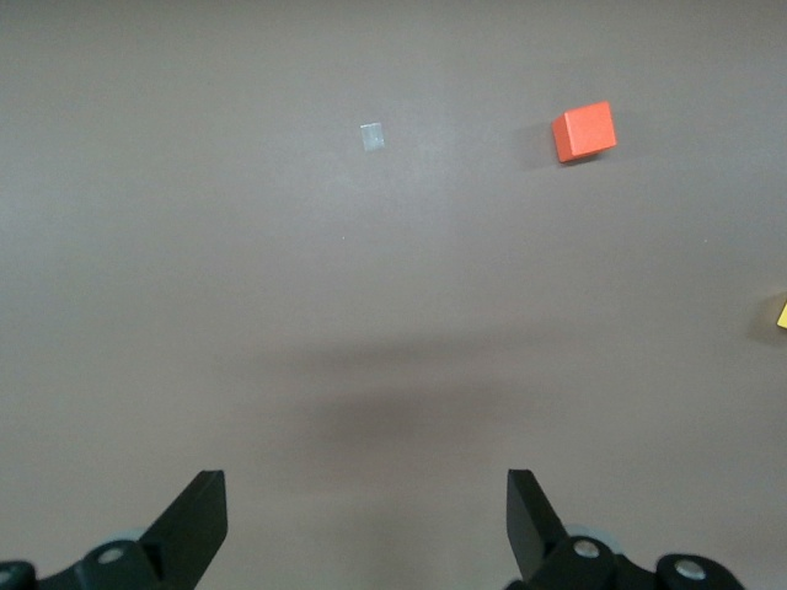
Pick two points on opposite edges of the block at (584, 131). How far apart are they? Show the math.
True size ≈ 5.2 cm
Edge pixels: (578, 108), (590, 155)
Size in the image = √((590 - 578)² + (155 - 108)²) = 49 px
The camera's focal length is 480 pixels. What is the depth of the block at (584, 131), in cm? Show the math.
Depth = focal length × true size / size in the image = 480 × 5.2 / 49 = 50.9 cm
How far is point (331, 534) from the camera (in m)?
0.649
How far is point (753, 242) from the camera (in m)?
0.580
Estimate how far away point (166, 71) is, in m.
0.564
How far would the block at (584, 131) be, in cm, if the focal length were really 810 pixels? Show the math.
Depth = focal length × true size / size in the image = 810 × 5.2 / 49 = 86.0 cm
